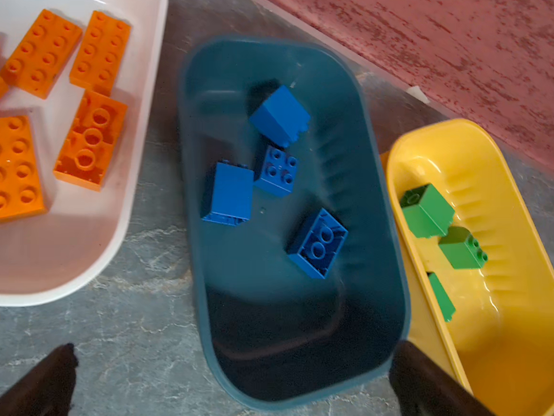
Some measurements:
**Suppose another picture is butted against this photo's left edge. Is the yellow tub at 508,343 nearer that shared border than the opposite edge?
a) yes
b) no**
b

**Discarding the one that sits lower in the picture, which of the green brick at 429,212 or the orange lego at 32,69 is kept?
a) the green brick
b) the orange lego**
b

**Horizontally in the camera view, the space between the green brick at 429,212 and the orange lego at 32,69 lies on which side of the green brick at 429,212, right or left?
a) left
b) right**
a

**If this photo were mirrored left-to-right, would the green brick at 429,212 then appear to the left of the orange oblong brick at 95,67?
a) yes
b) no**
a

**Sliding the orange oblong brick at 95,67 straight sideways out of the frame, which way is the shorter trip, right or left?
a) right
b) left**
b

